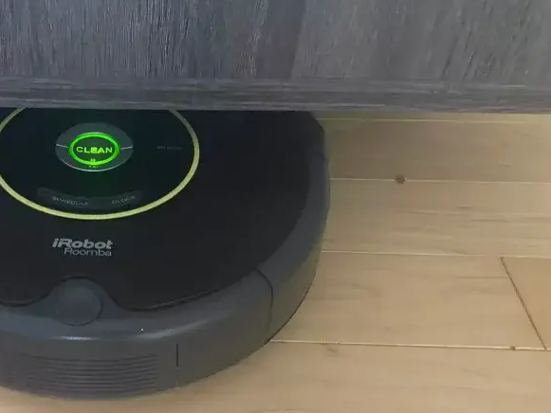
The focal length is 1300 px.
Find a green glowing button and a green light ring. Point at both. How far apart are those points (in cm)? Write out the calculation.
Green glowing button: pixel (93, 147), depth ≈ 99.0 cm
Green light ring: pixel (92, 217), depth ≈ 94.7 cm
Difference in the image plane ≈ 5.4 cm
Depth difference = 99.0 - 94.7 = 4.3 cm
Distance = √(difference in the image plane² + depth difference²) = √(5.4² + 4.3²) = 6.9 cm
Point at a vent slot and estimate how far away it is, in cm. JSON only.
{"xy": [82, 374], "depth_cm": 89.9}
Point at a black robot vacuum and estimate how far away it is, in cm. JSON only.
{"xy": [93, 239], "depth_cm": 93.2}
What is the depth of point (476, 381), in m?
0.935
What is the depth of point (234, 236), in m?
0.936
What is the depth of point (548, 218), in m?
1.059
